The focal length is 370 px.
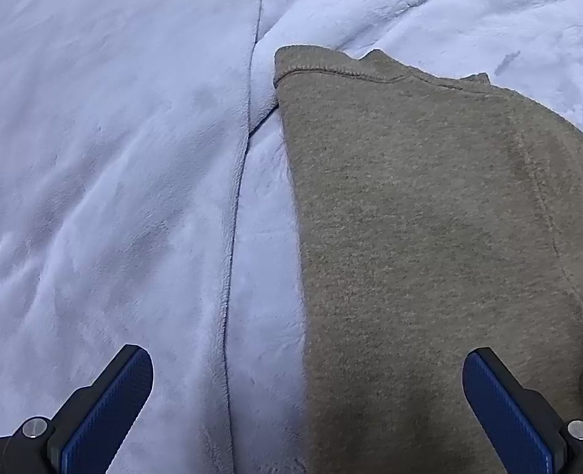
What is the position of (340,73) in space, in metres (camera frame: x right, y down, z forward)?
(0.037, -0.125, 0.266)

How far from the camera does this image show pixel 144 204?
0.242 m

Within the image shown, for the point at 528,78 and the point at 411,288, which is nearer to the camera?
the point at 411,288

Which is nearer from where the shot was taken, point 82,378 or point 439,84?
point 82,378

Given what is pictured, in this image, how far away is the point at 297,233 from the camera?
24.1cm

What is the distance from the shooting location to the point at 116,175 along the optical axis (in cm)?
24.8

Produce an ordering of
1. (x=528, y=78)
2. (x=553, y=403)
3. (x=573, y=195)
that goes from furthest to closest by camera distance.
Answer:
1. (x=528, y=78)
2. (x=573, y=195)
3. (x=553, y=403)

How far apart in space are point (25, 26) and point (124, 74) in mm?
163

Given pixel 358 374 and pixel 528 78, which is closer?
pixel 358 374

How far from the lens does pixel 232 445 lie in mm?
208

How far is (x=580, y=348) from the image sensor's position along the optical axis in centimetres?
19.8

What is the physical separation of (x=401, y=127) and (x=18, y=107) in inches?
12.81

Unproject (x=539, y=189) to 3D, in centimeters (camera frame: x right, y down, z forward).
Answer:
(19.0, -3.7, 24.1)

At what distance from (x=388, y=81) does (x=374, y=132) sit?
49 mm

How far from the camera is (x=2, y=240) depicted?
0.747ft

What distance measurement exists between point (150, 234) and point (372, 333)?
159 mm

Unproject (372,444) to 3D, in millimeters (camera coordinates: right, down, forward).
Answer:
(50, 130, 204)

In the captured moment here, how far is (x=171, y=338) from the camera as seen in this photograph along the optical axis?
223mm

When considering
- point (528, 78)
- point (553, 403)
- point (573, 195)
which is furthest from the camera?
point (528, 78)

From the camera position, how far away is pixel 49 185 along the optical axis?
0.241 meters

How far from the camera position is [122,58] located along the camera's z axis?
27.3 cm

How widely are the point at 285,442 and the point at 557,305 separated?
8.09 inches

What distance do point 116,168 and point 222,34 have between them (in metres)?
0.147
